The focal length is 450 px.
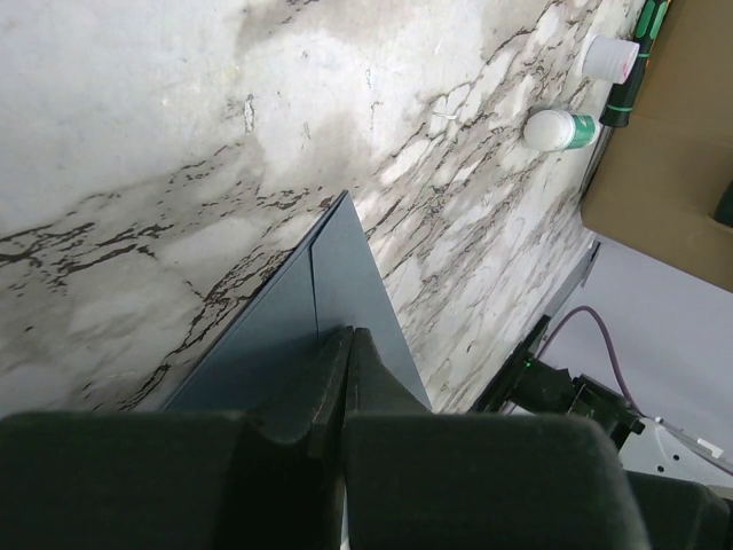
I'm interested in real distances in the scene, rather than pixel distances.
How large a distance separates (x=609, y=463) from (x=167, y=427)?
0.03 meters

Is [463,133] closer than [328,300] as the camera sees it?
No

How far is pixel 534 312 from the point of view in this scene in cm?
51.2

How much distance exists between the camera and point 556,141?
203 mm

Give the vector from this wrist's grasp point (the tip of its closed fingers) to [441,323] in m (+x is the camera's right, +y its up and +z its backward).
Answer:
(0.045, -0.004, -0.092)

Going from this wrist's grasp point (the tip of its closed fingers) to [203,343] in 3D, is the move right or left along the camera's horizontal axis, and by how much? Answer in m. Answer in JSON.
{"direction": "left", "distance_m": 0.031}

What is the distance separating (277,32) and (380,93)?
0.120ft

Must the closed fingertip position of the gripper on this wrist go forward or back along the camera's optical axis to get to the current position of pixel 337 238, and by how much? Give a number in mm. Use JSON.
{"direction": "back", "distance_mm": 25}

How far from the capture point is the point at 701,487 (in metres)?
0.13

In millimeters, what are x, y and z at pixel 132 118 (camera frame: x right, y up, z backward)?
(-35, 24, -66)

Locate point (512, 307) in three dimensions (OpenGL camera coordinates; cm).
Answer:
(12.4, -2.4, -39.0)

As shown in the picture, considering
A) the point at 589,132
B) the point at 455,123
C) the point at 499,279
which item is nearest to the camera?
the point at 455,123

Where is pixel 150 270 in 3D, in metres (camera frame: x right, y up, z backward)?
(-0.040, 0.002, -0.080)

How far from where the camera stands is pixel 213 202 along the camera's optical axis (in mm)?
85

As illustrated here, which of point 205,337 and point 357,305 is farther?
point 357,305

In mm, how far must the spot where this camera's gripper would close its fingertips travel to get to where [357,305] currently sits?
11

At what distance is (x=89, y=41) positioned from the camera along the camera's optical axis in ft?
0.19

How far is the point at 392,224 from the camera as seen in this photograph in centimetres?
14.6

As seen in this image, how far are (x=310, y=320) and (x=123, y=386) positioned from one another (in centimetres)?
5.4

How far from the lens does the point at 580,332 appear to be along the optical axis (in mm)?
818

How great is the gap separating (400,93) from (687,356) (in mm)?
806

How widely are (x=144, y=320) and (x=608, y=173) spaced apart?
41.1 centimetres

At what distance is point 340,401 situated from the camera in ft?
0.29

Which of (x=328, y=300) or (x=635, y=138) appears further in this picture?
(x=635, y=138)

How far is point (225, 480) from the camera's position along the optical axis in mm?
31

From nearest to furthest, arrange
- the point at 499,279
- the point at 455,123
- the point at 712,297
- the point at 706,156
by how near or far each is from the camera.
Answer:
the point at 455,123
the point at 499,279
the point at 706,156
the point at 712,297

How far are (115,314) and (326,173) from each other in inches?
2.19
